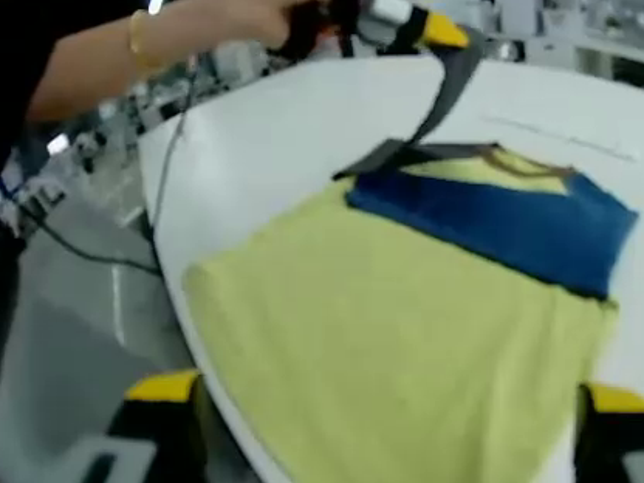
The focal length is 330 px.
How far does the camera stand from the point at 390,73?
1.00 metres

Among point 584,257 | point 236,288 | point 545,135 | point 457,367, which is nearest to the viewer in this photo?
point 457,367

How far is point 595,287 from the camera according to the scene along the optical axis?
190 mm

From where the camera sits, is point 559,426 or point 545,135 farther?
point 545,135

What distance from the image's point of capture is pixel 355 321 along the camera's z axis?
25.2cm

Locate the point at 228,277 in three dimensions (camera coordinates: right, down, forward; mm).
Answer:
(-101, 39, 337)

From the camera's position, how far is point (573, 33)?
1.43 meters

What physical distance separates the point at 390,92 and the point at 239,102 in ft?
2.27

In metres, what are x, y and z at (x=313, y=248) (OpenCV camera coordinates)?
(-0.009, 0.007, 0.338)

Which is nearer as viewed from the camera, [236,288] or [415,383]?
[415,383]

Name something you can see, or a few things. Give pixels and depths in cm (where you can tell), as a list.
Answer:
- dark sleeve (437, 93)
- blue chest band (496, 225)
- yellow shirt (386, 341): 22.9 cm

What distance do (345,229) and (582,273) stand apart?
238 millimetres

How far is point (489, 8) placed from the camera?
1.89 metres

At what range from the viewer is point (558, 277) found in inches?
8.41

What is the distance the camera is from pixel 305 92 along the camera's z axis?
102.5 centimetres

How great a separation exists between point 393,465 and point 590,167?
425 mm

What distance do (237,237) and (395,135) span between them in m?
0.32

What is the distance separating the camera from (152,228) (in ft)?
1.64
